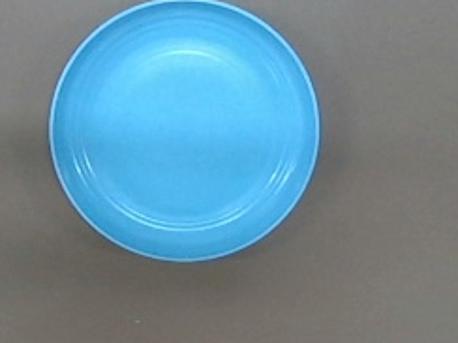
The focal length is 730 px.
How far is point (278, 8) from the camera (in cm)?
54.1
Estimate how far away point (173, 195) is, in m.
0.56
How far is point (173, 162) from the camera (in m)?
0.56
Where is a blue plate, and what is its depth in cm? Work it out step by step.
Position in the image: (186, 130)
Edge pixels: (49, 130), (320, 130)
Size in the image = 320 - 49 = 271 px
Actual size ~ 19.9 cm
Depth = focal length * actual size / size in the image = 730 * 19.9 / 271 = 53.6 cm
